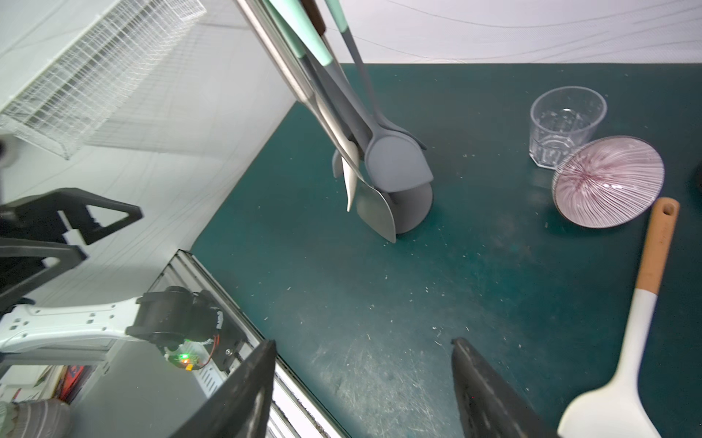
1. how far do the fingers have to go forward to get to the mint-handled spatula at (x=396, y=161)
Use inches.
11.4in
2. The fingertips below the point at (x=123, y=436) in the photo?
no
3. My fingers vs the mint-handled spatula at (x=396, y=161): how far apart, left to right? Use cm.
5.0cm right
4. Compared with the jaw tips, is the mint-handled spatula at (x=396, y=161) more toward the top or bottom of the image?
top
